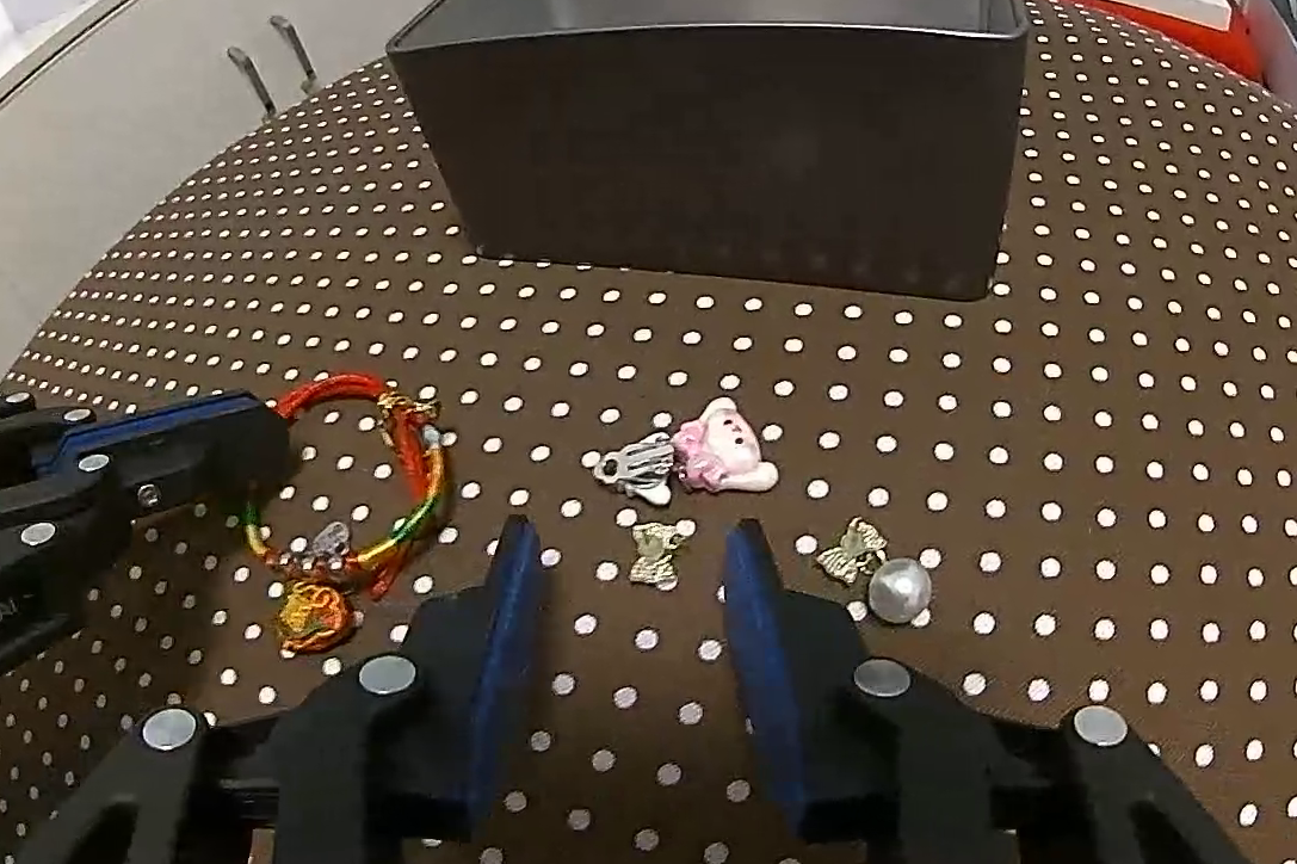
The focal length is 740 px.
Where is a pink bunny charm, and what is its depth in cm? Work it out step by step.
Location: (721, 454)
Edges: (681, 480), (756, 435)
Size in pixels = √((756 − 681)² + (480 − 435)²) = 87 px
Physical size ≈ 1.7 cm
Distance from the camera = focal length × physical size / size in pixels = 740 × 1.7 / 87 = 14.5 cm
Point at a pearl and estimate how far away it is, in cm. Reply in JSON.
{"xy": [900, 588], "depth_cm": 11.4}
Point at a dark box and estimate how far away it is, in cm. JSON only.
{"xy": [786, 93], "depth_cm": 13.4}
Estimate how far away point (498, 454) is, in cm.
15.8
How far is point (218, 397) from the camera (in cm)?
15.2
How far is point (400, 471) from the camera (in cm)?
16.0
